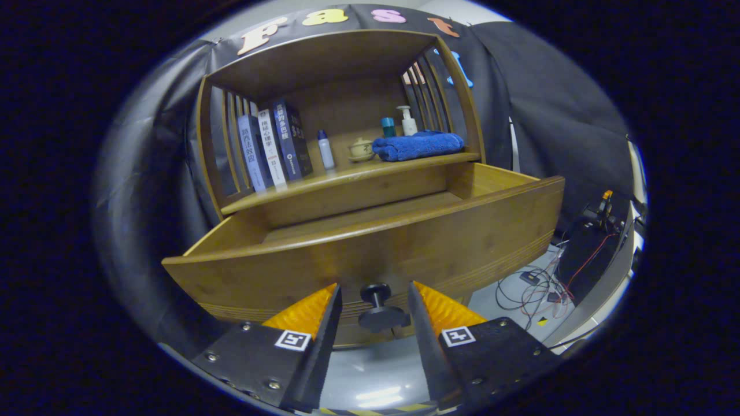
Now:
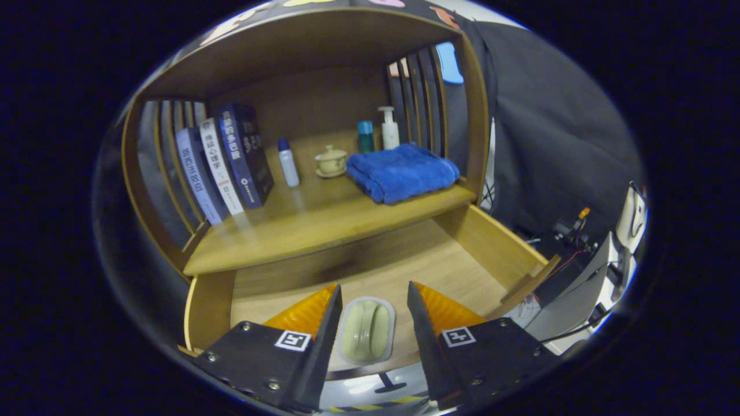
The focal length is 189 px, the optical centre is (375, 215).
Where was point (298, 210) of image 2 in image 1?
[330, 173]
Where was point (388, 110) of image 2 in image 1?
[405, 108]
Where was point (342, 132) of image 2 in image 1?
[370, 129]
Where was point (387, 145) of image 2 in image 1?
[407, 134]
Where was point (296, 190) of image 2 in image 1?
[330, 170]
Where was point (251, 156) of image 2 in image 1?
[297, 140]
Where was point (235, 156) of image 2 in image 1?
[284, 136]
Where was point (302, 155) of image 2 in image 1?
[337, 147]
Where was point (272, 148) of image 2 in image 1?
[312, 141]
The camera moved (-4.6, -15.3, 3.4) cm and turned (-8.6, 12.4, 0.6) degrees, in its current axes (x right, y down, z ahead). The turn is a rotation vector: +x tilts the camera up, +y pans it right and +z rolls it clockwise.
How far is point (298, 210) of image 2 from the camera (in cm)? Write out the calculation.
Same point in image 1: (330, 173)
Lens distortion: too large to triangulate
Depth by eye ≈ 31.8 cm
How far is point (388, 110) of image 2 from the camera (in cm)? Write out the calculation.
Same point in image 1: (405, 108)
Lens distortion: too large to triangulate
Depth by eye ≈ 41.2 cm
